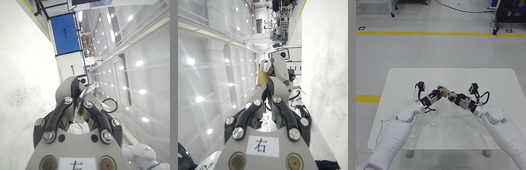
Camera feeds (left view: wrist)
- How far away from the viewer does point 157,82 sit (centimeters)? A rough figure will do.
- Somewhere near 327 cm.
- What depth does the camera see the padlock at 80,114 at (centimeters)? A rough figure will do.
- The depth is 11 cm.
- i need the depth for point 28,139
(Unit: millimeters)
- Around 201 mm.
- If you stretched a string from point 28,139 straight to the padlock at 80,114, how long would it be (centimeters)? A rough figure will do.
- Estimated: 21 cm.
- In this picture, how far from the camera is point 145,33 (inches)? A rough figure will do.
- I'd say 122 in.
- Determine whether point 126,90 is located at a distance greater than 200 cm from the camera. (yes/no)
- yes
